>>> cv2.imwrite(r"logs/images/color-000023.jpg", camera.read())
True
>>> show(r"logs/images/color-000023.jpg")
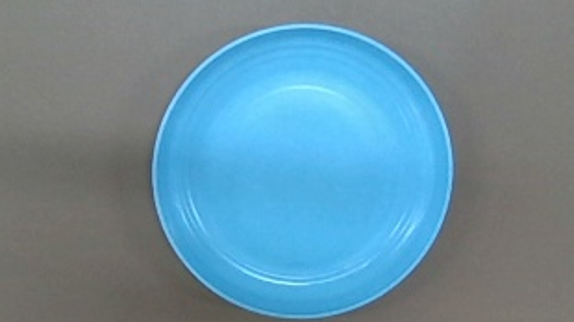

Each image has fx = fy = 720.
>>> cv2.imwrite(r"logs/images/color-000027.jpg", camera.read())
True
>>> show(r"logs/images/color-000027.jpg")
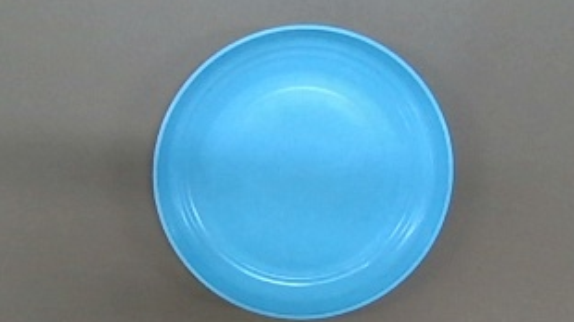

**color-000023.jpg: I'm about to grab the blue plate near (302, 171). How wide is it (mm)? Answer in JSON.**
{"estimate_mm": 198}

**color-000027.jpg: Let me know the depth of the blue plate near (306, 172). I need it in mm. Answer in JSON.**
{"estimate_mm": 491}

